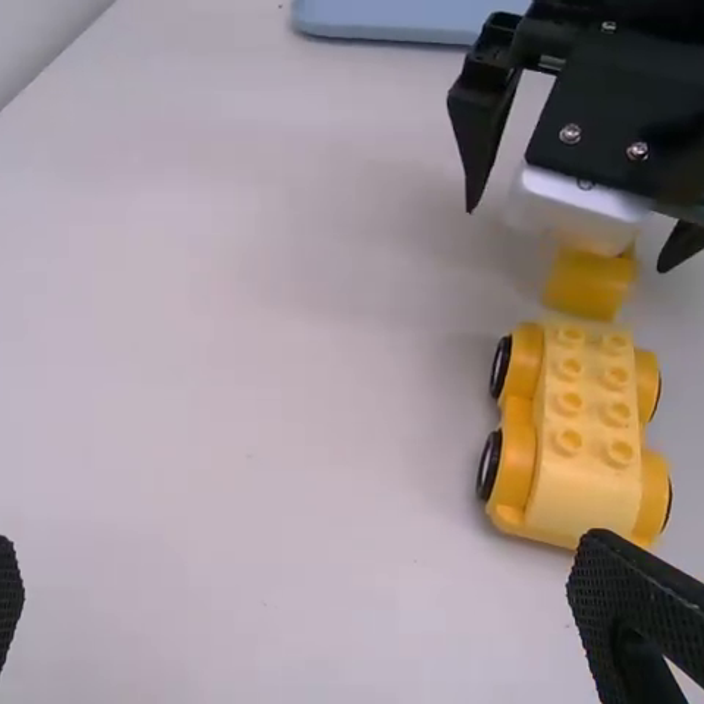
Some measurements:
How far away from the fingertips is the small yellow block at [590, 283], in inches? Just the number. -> 9.1
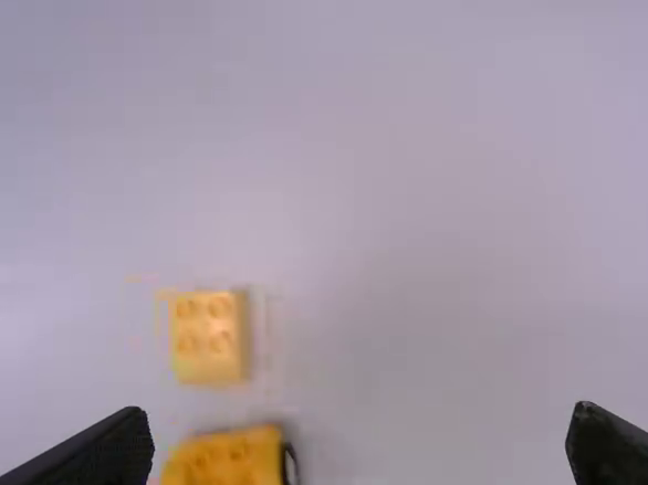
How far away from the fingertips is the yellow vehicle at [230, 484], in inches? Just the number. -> 4.5
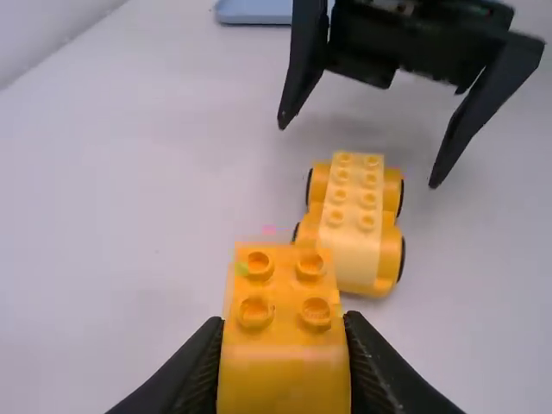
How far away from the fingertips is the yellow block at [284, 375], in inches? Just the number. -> 0.6
